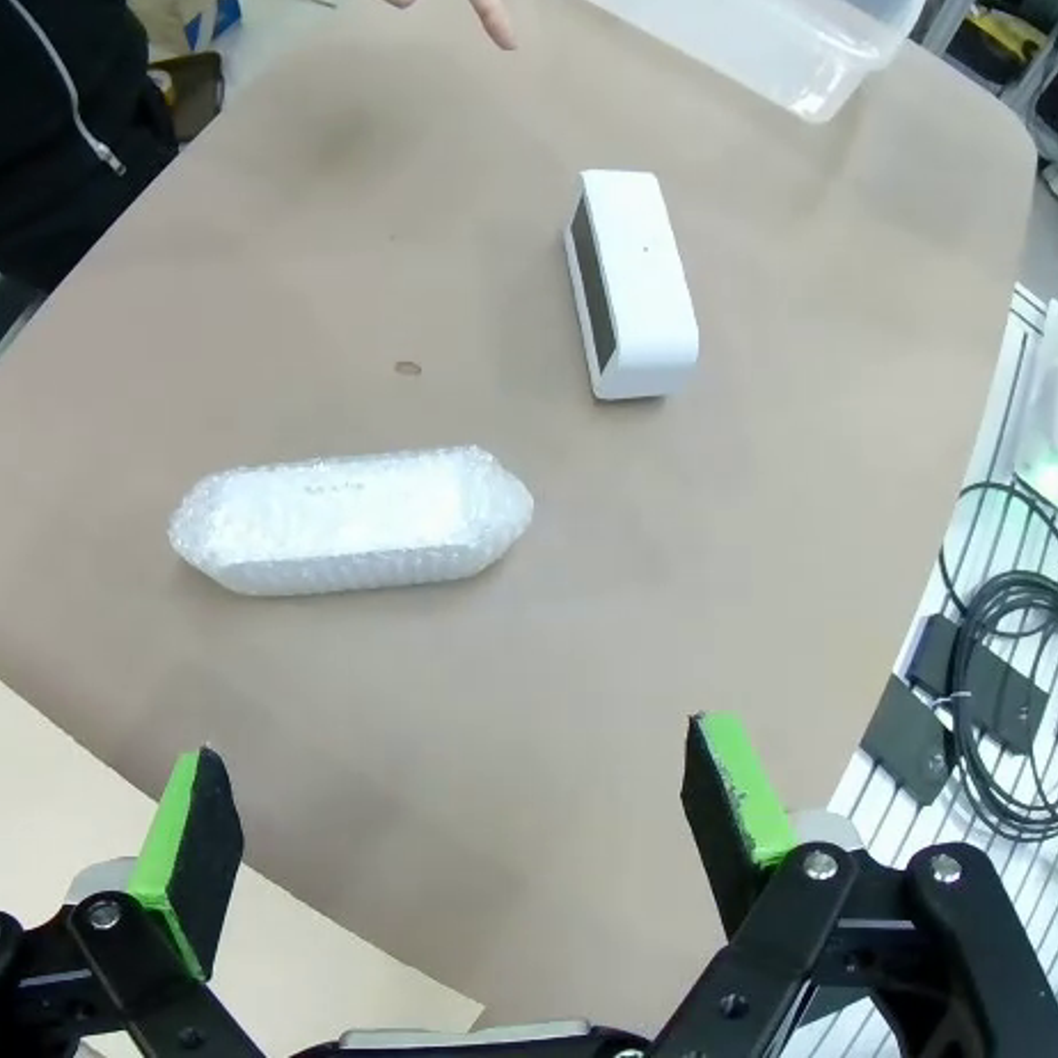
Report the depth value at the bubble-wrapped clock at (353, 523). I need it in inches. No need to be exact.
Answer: Estimated at 16 inches.
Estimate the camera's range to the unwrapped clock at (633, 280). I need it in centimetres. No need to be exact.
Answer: About 44 centimetres.
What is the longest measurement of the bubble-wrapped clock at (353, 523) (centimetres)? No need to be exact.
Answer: It's about 18 centimetres long.
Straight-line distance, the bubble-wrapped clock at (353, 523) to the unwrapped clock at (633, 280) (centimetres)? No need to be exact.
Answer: Roughly 21 centimetres.
